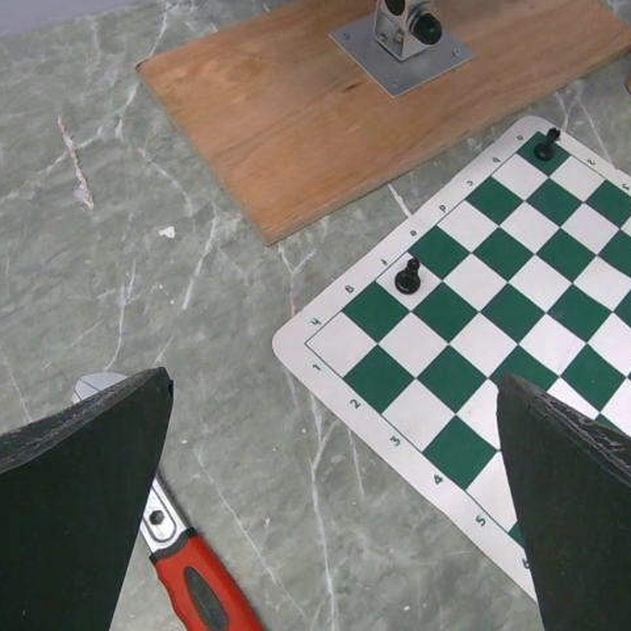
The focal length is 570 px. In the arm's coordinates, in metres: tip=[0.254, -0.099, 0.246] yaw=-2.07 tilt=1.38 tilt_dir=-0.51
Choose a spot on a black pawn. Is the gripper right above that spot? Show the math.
Black pawn: at (408, 281)
Where the gripper would land: (319, 523)
Error right in the image ≈ 0.060 m
Error up in the image ≈ 0.172 m
Image right, in the arm's axes = (cos(yaw), sin(yaw)) = (cos(-2.07), sin(-2.07)) = (-0.479, -0.878)
Image up, in the arm's axes = (-sin(yaw), cos(yaw)) = (0.878, -0.479)
Move = error right × image right + error up × image up = 0.060 × (-0.479, -0.878) + 0.172 × (0.878, -0.479) = (0.122, -0.135) m
New position = tip + move = (0.254, -0.099) + (0.122, -0.135) = (0.376, -0.234) m
Distance to move = √(0.122² + (-0.135)²) = 0.182 m
Lined up (within 0.02 m)? 0.182 ≥ 0.02, so no
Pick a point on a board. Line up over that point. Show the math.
Board: at (586, 295)
Where the gripper would land: (319, 523)
Error right in the image ≈ 0.202 m
Error up in the image ≈ 0.171 m
Image right, in the arm's axes = (cos(yaw), sin(yaw)) = (cos(-2.07), sin(-2.07)) = (-0.479, -0.878)
Image up, in the arm's axes = (-sin(yaw), cos(yaw)) = (0.878, -0.479)
Move = error right × image right + error up × image up = 0.202 × (-0.479, -0.878) + 0.171 × (0.878, -0.479) = (0.053, -0.259) m
New position = tip + move = (0.254, -0.099) + (0.053, -0.259) = (0.307, -0.358) m
Distance to move = √(0.053² + (-0.259)²) = 0.264 m
Lined up before the move (within 0.02 m)? 0.264 ≥ 0.02, so no
